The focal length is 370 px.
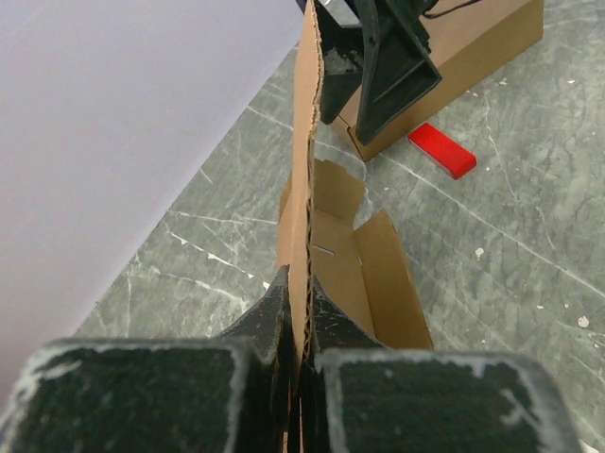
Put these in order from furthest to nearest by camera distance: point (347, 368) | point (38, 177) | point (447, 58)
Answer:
1. point (38, 177)
2. point (447, 58)
3. point (347, 368)

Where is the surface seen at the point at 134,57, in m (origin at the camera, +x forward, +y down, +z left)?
(0.544, -0.255, 0.248)

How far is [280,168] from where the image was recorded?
547mm

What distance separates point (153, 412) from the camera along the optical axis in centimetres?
3.5

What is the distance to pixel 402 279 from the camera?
0.988 feet

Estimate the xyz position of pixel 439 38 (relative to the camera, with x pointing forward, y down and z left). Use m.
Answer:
(0.438, -0.228, -0.164)

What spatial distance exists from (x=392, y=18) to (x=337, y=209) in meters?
0.185

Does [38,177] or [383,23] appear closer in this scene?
[383,23]

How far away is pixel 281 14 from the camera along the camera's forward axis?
0.710m

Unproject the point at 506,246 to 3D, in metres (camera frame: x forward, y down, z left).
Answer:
(0.333, 0.016, -0.185)

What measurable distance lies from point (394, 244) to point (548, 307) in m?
0.130

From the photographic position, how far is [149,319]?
0.504 meters

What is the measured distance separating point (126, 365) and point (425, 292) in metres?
0.340

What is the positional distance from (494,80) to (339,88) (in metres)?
0.211

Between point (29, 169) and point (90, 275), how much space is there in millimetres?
182

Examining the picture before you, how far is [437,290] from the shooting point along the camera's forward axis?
342 millimetres

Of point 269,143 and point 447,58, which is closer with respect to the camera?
point 447,58

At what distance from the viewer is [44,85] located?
476 mm

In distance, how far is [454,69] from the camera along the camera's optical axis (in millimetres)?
424

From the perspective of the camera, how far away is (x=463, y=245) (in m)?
0.353

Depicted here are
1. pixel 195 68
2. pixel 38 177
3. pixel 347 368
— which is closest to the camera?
pixel 347 368

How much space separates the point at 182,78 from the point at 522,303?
574mm

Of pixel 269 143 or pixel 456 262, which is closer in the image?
pixel 456 262
